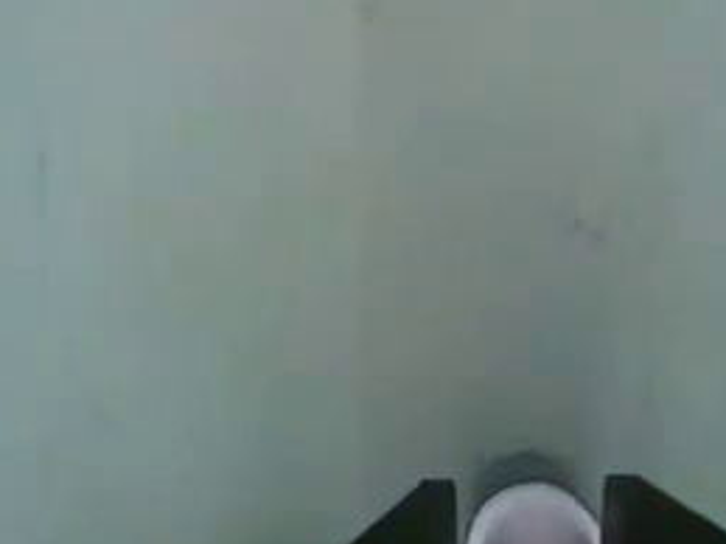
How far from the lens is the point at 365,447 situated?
0.143 m

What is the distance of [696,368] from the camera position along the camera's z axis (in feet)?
0.448

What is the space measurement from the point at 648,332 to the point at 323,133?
0.059 meters

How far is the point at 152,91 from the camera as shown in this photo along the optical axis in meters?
0.149

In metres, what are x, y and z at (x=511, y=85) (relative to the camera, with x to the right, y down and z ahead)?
(0.023, -0.029, 0.141)

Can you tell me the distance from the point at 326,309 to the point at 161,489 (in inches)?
1.55

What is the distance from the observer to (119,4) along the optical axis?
0.150 m

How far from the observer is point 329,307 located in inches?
5.68

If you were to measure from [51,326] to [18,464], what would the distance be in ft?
0.075

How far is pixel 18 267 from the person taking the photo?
151mm

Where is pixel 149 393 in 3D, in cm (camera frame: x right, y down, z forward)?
(-3.4, 2.0, 14.7)

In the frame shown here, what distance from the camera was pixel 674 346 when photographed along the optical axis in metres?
0.137

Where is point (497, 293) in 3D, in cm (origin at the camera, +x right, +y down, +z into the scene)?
(2.1, 0.3, 14.1)

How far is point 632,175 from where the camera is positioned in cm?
13.9

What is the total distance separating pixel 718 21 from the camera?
13.8 centimetres

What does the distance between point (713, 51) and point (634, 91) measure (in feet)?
0.044

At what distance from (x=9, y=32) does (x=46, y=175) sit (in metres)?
0.023

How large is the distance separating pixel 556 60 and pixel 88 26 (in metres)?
0.073
